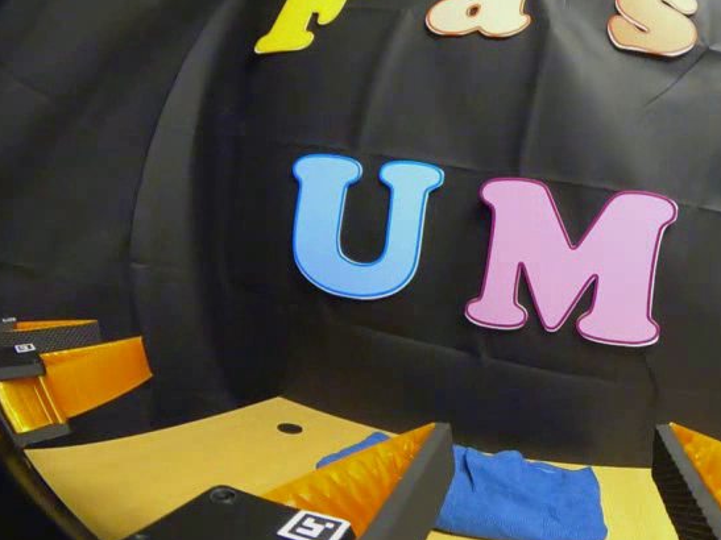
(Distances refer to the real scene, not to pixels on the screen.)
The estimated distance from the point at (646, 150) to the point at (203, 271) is 1.009 m.
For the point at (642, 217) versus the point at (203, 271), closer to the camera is the point at (642, 217).
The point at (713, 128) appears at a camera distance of 0.531 m.
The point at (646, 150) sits 0.591 m from the camera.
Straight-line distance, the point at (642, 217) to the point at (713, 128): 0.268 m.
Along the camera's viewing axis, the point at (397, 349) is 0.823 m out.
